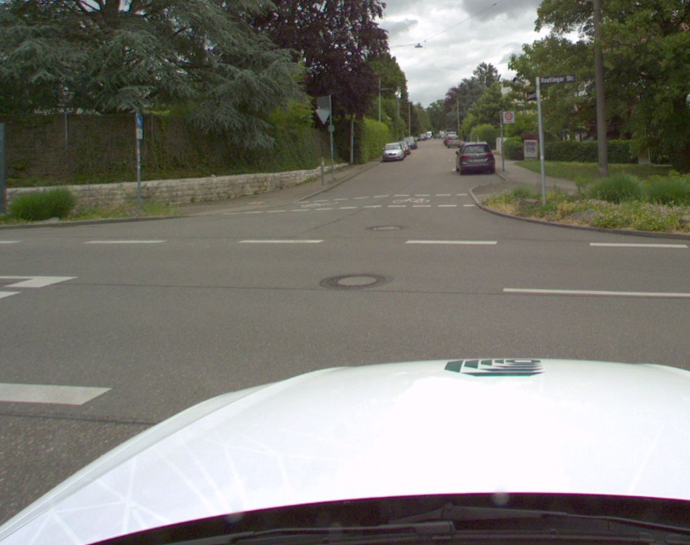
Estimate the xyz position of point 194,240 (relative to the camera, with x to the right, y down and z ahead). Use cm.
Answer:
(-261, -67, 1180)

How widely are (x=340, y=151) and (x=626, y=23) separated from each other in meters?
28.2

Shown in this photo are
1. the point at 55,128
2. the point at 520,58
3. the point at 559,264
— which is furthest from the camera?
the point at 520,58

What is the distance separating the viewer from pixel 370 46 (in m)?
37.5

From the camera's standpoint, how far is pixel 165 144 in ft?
75.2

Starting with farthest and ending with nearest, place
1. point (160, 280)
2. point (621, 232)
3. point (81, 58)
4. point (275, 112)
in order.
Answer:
point (275, 112) > point (81, 58) > point (621, 232) > point (160, 280)

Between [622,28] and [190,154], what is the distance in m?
16.7

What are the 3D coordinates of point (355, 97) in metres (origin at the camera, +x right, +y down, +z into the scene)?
(0.66, -11.19, 38.10)

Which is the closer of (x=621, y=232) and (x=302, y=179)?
(x=621, y=232)

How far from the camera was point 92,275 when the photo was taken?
8690 millimetres

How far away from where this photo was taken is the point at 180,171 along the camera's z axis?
915 inches

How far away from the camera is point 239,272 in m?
8.29

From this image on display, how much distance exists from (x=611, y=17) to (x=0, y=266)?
19392 mm

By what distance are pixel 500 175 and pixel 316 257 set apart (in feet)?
60.8

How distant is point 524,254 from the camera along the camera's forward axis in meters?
8.31

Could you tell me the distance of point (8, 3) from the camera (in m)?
23.4

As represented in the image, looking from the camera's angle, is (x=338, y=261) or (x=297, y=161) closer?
(x=338, y=261)

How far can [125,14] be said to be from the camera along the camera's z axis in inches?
848

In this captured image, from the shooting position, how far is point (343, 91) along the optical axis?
123ft

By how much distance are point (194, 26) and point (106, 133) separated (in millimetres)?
4942

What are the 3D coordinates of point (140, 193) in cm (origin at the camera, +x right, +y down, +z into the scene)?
(-656, -275, 2165)

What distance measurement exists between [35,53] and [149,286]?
47.5 ft

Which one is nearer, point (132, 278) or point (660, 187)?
point (132, 278)
